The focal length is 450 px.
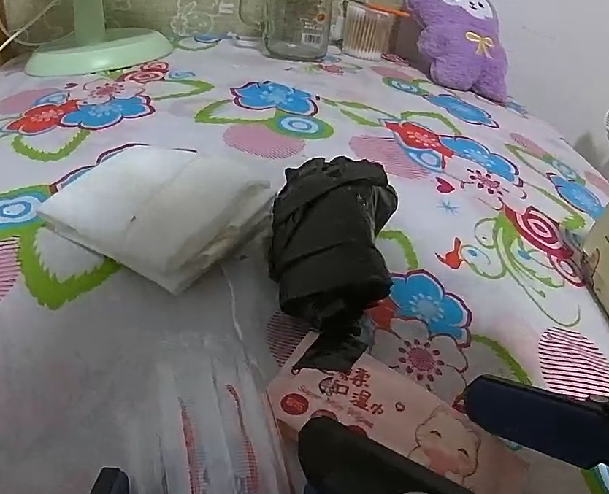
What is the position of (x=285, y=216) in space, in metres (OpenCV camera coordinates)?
(-0.007, -0.013, 0.188)

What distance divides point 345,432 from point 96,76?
0.435 metres

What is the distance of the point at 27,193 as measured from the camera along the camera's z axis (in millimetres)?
219

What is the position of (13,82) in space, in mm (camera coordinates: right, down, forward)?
(-299, -206, 402)

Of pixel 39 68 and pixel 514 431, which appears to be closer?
pixel 514 431

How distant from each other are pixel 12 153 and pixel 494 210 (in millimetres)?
323

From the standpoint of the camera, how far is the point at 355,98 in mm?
413

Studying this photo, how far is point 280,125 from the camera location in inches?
12.83

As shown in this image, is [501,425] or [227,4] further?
[227,4]

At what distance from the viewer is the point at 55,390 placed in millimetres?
128

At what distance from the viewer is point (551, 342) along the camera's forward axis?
195 mm

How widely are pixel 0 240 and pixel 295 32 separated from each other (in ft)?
1.351

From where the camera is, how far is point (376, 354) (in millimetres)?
166

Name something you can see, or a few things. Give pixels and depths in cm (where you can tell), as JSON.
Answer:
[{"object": "crumpled black plastic bag", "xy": [331, 236], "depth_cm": 16.8}, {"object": "glass jar mug", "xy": [298, 2]}, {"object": "folded white cloth pack", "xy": [155, 214], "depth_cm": 17.6}, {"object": "cotton-swab tub", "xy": [367, 26], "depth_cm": 55.5}, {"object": "purple plush", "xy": [460, 26], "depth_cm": 52.6}]

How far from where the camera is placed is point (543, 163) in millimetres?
405

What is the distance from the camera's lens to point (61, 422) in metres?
0.119

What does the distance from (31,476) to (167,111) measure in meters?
0.287

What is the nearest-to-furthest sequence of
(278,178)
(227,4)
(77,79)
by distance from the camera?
(278,178) → (77,79) → (227,4)
